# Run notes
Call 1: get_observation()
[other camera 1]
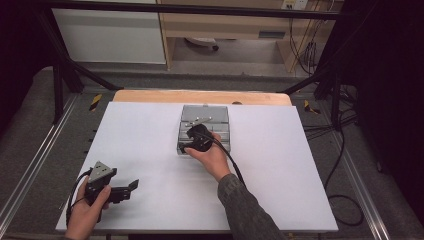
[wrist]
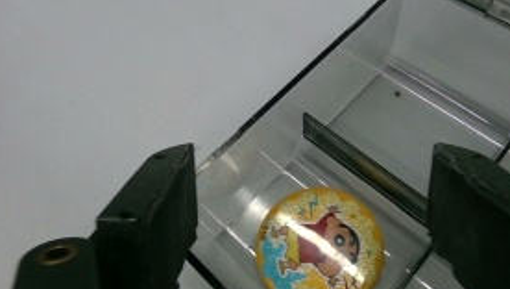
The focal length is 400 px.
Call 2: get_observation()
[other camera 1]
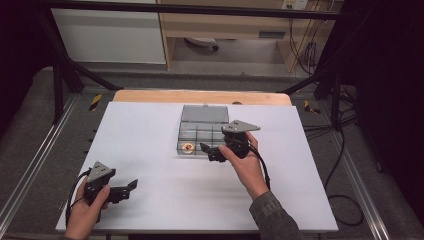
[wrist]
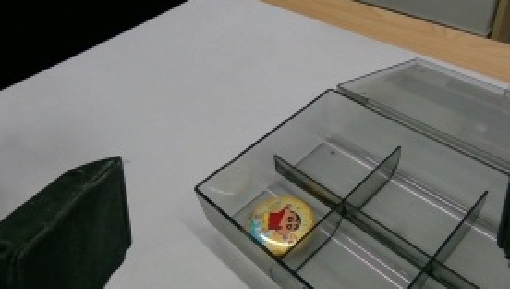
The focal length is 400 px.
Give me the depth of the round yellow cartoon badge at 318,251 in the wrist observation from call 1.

135 mm.

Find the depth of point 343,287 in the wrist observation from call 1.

129 mm.

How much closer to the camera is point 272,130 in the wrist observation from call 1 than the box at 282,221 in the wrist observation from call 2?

122 mm.

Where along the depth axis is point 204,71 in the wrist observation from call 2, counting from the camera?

413 mm.

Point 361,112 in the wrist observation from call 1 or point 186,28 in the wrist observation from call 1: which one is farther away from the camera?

Point 186,28 in the wrist observation from call 1.

